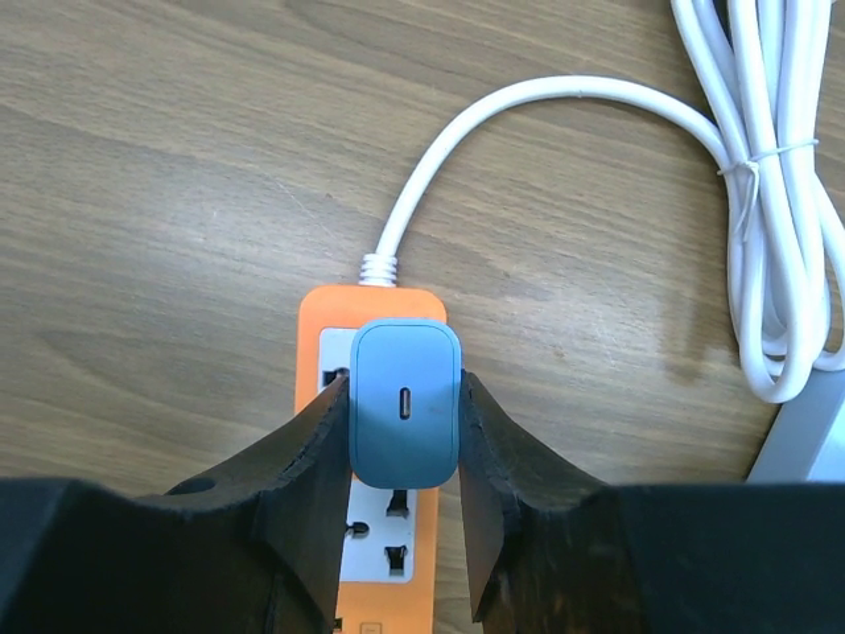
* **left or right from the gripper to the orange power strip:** Left.
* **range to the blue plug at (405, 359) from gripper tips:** 2 cm.
